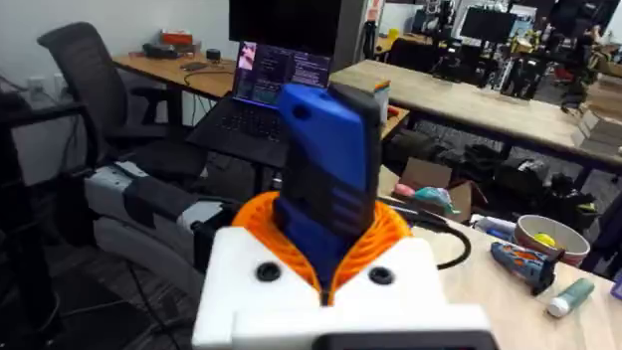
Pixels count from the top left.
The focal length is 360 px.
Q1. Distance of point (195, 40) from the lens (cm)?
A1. 240.6 cm

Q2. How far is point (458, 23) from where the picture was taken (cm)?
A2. 421.2 cm

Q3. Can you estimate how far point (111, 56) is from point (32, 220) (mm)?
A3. 1181 mm

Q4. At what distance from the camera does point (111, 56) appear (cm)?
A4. 197.7 cm

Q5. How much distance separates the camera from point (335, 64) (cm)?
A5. 292.3 cm

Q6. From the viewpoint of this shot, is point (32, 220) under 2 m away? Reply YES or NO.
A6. YES

